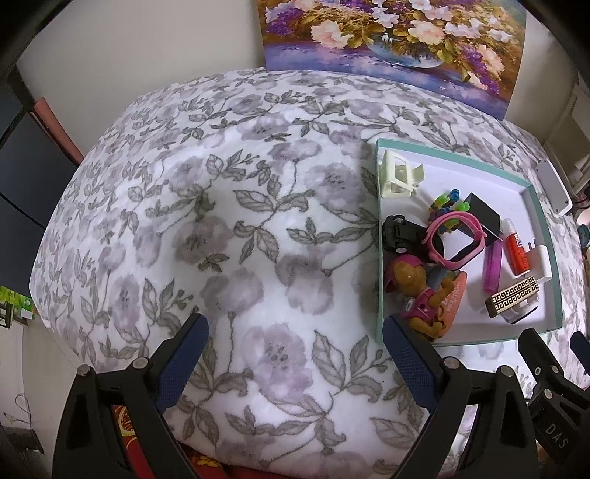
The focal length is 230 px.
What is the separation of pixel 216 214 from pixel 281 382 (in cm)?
19.5

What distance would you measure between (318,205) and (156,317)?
8.72 inches

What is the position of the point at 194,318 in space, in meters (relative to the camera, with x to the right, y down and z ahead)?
(-0.048, 0.032, 0.100)

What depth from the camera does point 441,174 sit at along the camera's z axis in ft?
0.80

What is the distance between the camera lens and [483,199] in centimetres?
22.4

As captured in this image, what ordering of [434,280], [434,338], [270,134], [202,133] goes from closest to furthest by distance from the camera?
[434,338]
[434,280]
[270,134]
[202,133]

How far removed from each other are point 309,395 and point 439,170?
31.0cm

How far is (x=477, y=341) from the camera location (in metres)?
0.15

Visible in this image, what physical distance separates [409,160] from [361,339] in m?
0.23

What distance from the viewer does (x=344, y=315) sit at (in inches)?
7.78

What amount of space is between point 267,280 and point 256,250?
35 millimetres

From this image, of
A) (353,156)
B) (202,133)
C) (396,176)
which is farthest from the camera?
(202,133)

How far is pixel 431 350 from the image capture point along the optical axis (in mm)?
73

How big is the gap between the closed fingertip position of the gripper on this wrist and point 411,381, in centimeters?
7.7

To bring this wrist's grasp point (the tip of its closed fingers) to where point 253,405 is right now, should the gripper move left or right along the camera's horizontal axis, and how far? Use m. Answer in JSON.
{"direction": "left", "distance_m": 0.037}

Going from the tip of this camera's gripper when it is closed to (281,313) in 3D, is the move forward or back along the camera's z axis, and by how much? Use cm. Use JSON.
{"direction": "forward", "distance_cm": 7.3}

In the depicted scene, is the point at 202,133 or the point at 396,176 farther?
the point at 202,133

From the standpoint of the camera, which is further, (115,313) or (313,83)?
(313,83)

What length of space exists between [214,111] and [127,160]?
200 mm

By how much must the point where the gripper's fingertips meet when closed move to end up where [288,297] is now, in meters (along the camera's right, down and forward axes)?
(-0.005, 0.007, 0.079)

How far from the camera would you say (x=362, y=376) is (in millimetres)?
174

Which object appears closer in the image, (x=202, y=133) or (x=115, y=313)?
(x=115, y=313)

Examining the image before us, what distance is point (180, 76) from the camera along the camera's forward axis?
17.85 inches

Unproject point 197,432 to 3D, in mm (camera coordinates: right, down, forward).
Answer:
(-99, 184, 162)

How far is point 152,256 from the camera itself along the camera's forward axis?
0.794ft

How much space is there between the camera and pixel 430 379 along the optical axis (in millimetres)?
61

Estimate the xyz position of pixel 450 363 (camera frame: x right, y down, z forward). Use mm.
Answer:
(59, 42, 63)
